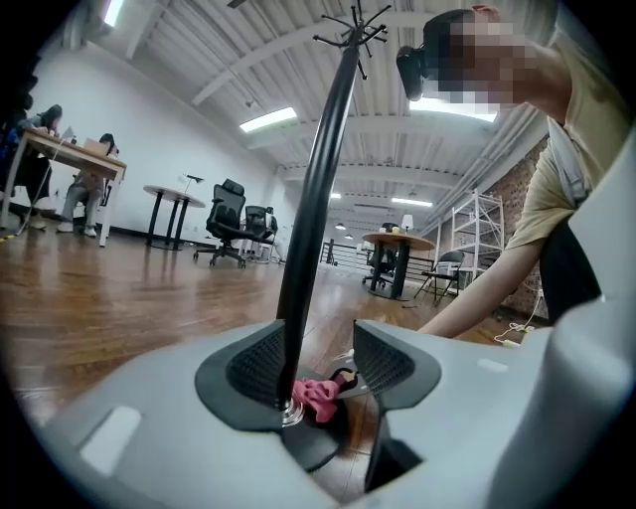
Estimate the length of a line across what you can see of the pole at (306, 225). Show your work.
True size: about 4.3 cm
Edge pixels: (295, 223), (324, 228)
Apparent size = sqrt((324 - 295)^2 + (228 - 223)^2) = 29 px
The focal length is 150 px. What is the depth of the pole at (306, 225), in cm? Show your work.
Distance from the camera = focal length * true size / apparent size = 150 * 4.3 / 29 = 22.2 cm
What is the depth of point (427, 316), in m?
1.048
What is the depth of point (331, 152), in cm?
21.4
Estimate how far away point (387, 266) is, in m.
2.557
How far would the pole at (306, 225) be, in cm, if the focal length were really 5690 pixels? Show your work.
Distance from the camera = focal length * true size / apparent size = 5690 * 4.3 / 29 = 843.7 cm
